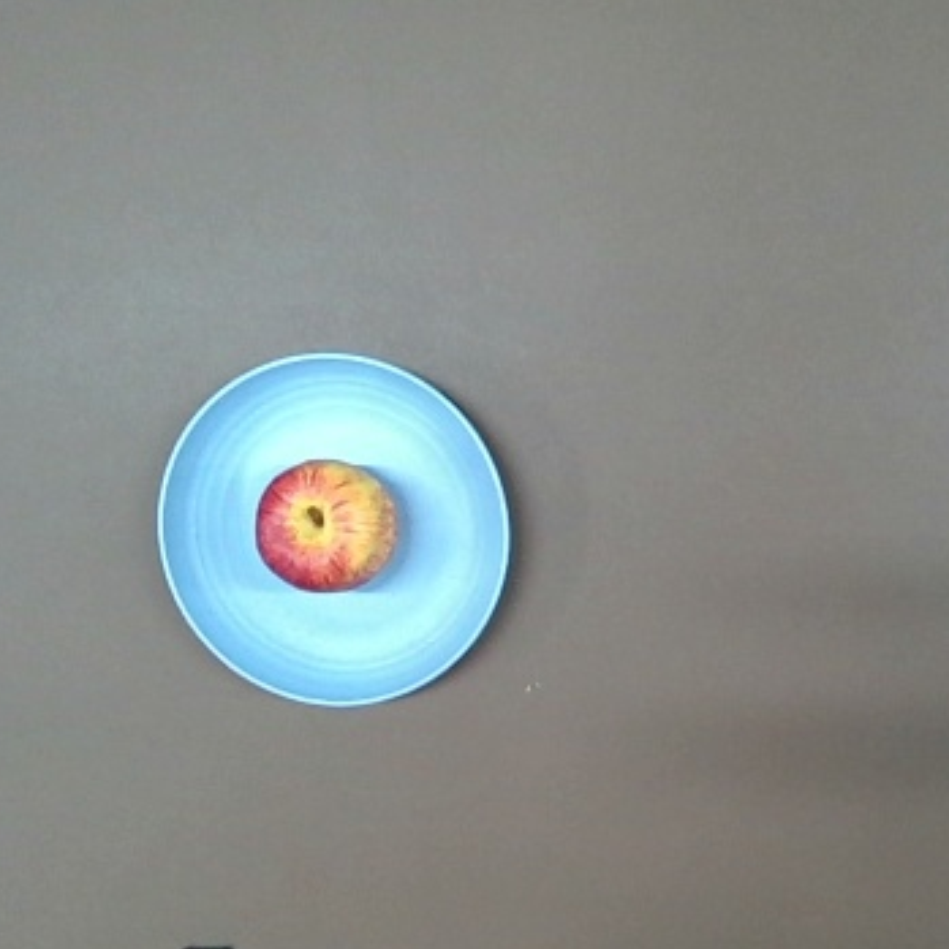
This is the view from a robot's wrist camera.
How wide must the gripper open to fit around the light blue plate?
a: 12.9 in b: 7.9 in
b

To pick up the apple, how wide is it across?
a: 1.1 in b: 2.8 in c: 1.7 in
b

